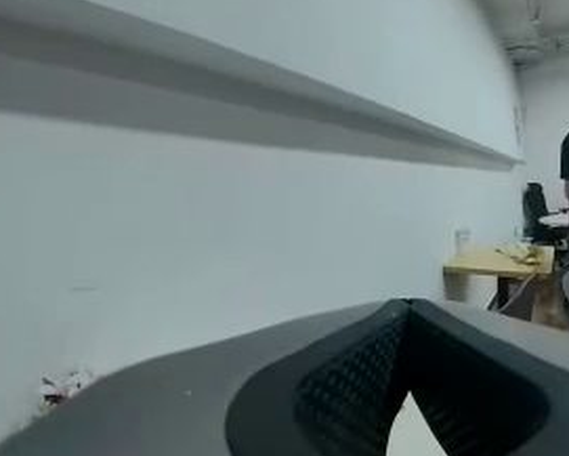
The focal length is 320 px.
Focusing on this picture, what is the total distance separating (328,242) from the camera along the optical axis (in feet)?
3.355

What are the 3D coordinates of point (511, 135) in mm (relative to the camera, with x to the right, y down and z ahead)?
(2398, -933, 2702)

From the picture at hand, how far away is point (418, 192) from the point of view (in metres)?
1.432

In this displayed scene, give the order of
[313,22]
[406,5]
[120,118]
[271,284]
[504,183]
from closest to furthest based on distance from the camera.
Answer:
[120,118]
[313,22]
[271,284]
[406,5]
[504,183]

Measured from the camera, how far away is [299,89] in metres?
0.791

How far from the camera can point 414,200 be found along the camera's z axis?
1.407m

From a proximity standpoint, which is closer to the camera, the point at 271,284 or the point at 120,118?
the point at 120,118

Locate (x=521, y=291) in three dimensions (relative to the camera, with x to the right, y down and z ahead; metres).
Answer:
(0.783, 0.265, 0.904)

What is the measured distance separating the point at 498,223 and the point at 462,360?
3.161 metres

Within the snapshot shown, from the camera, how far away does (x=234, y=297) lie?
81.0 centimetres

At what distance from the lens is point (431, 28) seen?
46.37 inches

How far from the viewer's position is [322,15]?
2.281 feet

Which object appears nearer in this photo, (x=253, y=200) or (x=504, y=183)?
(x=253, y=200)

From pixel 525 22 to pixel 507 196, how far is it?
82.19 inches

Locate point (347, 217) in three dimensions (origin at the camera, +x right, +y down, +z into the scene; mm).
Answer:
(208, -32, 1076)

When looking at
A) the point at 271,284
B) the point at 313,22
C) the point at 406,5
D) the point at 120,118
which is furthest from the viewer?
the point at 406,5

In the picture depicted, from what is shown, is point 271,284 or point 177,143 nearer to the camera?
point 177,143

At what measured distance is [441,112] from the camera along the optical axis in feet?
4.123

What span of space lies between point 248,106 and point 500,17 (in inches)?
132.22

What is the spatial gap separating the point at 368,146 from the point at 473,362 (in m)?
1.140

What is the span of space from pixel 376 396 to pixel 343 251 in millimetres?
990

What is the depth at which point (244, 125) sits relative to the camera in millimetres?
780

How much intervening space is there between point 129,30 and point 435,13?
56.40 inches
